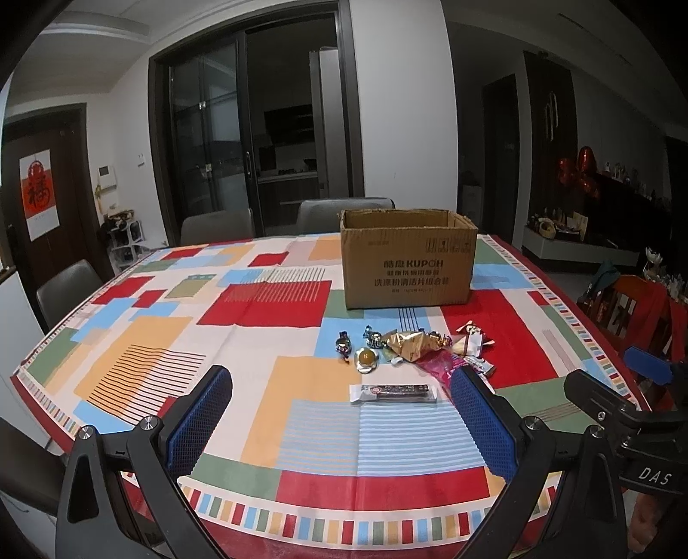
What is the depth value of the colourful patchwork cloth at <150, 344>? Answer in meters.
The colourful patchwork cloth at <150, 344> lies at roughly 0.418 m from the camera.
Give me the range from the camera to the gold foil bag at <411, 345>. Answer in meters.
The camera is separated from the gold foil bag at <411, 345> by 0.347 m.
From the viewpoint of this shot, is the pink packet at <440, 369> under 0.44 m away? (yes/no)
yes
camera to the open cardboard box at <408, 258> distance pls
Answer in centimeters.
Relative to the camera, the open cardboard box at <408, 258> sits at a depth of 42.6 cm.
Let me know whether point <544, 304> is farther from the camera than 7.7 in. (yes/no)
yes
